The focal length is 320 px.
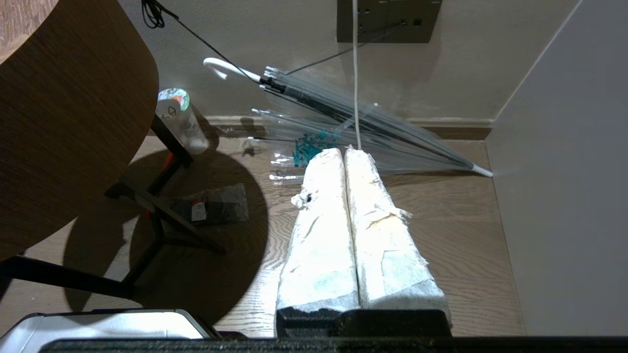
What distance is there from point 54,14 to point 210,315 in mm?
655

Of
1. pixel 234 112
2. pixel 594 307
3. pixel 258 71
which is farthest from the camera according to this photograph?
pixel 234 112

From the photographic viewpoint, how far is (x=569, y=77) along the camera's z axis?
21.53 inches

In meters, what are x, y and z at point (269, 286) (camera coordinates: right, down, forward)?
(-0.109, 0.258, 0.740)

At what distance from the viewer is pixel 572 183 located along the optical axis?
1.761 feet

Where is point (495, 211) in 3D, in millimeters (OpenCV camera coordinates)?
(457, 89, 795)

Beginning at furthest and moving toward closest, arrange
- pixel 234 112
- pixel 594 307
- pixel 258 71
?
pixel 234 112 > pixel 258 71 > pixel 594 307

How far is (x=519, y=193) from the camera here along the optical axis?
2.312 feet

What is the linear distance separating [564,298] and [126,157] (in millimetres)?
736

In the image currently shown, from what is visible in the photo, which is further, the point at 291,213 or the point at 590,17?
the point at 291,213

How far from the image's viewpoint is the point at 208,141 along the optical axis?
94.5 centimetres

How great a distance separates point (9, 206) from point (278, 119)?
0.487 meters

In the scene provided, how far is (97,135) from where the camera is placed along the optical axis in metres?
0.322

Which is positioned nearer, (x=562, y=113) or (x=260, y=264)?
(x=562, y=113)

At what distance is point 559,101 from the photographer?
57.5 cm

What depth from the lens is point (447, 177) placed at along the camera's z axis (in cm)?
83.9

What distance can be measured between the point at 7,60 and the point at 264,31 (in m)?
0.449

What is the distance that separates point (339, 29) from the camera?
599 mm

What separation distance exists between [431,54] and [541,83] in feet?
0.741

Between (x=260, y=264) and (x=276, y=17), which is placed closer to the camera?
(x=276, y=17)

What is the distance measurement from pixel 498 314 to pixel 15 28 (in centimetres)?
90.2

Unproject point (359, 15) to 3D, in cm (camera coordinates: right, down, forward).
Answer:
(8.0, -29.2, 56.7)

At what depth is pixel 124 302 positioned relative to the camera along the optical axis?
757 mm
